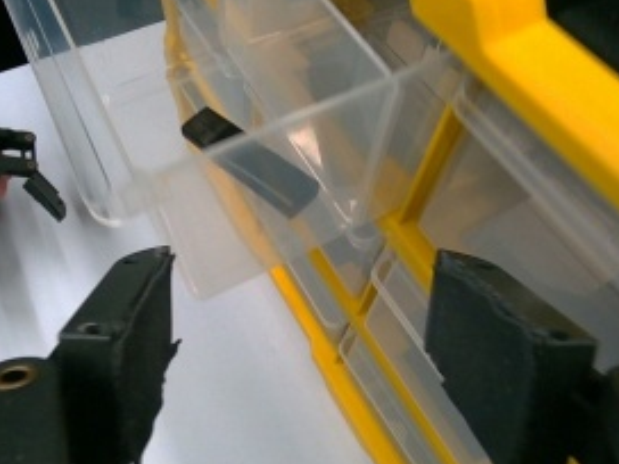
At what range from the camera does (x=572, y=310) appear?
5.59 inches

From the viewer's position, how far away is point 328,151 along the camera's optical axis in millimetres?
133

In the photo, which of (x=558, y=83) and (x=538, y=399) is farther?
(x=558, y=83)

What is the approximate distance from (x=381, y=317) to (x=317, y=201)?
4.39 inches

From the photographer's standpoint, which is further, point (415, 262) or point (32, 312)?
point (32, 312)

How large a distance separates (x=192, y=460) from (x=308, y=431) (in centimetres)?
8.6

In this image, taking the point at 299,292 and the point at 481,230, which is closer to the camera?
the point at 481,230

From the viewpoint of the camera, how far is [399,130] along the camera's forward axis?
141mm

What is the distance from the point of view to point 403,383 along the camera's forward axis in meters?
0.247

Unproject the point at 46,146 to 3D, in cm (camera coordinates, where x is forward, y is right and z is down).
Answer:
(46.3, -25.9, -8.5)

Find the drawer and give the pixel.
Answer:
[271, 76]

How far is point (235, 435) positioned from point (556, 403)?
0.315 meters

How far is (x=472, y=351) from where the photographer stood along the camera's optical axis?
88mm

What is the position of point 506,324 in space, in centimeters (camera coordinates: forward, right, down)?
(7.8, 2.9, 1.4)

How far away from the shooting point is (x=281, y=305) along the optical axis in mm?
405

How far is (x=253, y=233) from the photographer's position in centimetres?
15.2

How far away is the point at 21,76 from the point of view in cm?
49.4

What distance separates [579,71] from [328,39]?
7.3 cm
